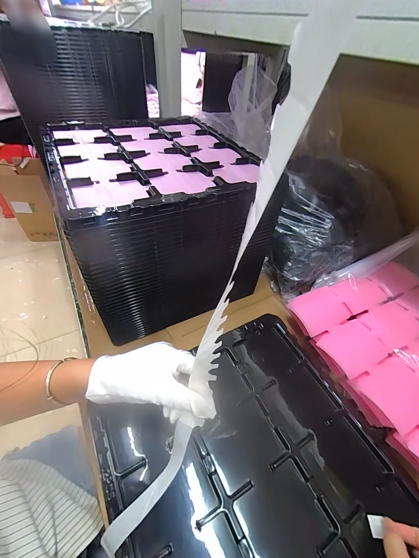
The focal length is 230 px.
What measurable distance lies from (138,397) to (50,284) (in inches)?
56.60

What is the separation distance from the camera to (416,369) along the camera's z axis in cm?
36.1

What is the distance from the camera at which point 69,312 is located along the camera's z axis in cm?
128.4

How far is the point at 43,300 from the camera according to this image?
1.328m

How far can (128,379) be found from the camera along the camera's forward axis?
0.266 meters

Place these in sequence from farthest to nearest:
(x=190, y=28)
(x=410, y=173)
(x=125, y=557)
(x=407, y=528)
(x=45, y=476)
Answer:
(x=410, y=173)
(x=190, y=28)
(x=45, y=476)
(x=407, y=528)
(x=125, y=557)

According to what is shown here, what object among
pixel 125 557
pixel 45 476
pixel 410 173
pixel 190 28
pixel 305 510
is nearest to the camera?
pixel 125 557

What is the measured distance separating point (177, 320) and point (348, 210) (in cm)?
41.3

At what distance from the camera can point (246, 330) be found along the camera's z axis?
0.421 metres

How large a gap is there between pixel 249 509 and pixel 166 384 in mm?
407

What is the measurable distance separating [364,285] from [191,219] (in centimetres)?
37.6

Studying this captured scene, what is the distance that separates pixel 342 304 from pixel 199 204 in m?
0.326

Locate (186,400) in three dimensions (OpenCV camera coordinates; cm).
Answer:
(-2.6, 13.8, 26.5)

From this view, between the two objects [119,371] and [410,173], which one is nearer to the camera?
[119,371]

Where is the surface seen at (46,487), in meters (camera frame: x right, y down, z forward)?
(-0.250, 0.322, 0.360)

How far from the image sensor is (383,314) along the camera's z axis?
0.434 metres

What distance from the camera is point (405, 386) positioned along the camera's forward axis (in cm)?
34.9

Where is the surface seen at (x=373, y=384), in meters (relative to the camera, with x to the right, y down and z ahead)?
(0.246, 0.159, 0.351)

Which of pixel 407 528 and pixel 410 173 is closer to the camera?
pixel 407 528

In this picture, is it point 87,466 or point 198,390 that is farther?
point 87,466

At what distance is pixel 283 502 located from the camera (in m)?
0.449

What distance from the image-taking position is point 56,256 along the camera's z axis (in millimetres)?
1520

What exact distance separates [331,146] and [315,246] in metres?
0.332
